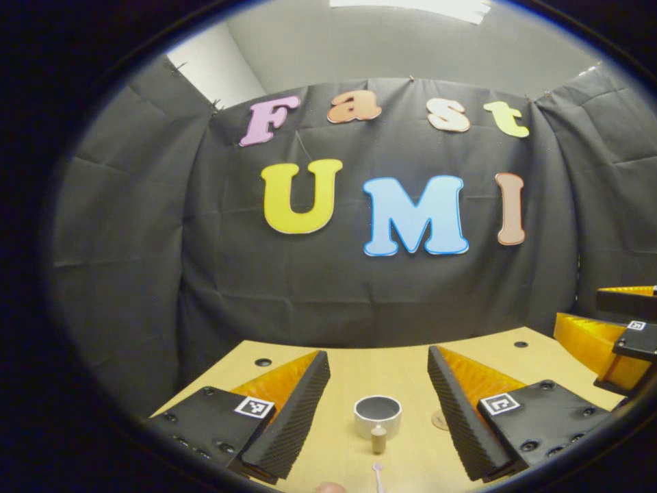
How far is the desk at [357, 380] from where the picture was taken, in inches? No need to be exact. 19 inches.
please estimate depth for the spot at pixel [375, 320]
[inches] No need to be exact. 27 inches.
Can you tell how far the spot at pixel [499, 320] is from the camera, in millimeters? 569 millimeters.
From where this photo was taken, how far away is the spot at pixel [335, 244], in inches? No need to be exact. 28 inches.
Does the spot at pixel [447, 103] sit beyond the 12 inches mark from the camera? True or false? True.
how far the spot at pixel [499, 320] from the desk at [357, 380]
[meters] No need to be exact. 0.56 meters.
